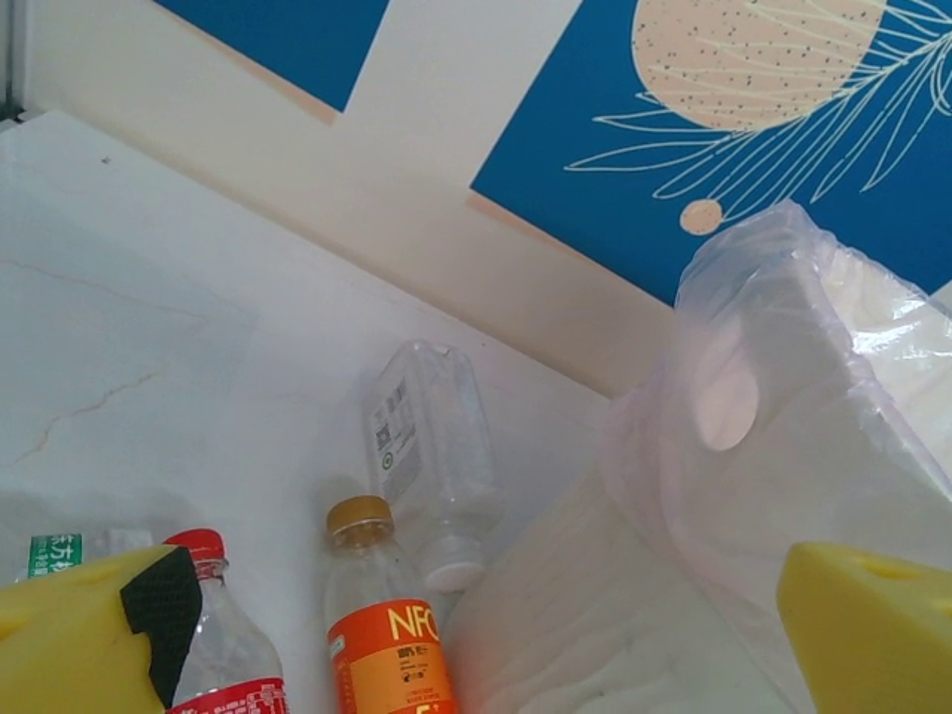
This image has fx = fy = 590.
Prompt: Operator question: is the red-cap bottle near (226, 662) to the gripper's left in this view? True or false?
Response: true

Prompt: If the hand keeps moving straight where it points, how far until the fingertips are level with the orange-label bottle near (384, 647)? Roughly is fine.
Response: Roughly 13 centimeters ahead of the tips.

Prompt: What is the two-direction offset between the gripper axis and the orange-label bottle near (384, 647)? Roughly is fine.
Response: It's 5 centimeters left and 18 centimeters down in the gripper's frame.

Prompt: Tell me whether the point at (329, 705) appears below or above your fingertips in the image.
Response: The point at (329, 705) appears below the fingertips in the image.

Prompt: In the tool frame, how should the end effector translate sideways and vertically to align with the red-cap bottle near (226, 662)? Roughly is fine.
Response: Aligning the claw with the red-cap bottle near (226, 662) in gripper coordinates takes 11 centimeters left and 16 centimeters down.

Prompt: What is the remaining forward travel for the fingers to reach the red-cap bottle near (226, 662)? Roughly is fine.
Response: It's 10 centimeters.

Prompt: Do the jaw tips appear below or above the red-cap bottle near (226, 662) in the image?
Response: In the image, the jaw tips are above the red-cap bottle near (226, 662).

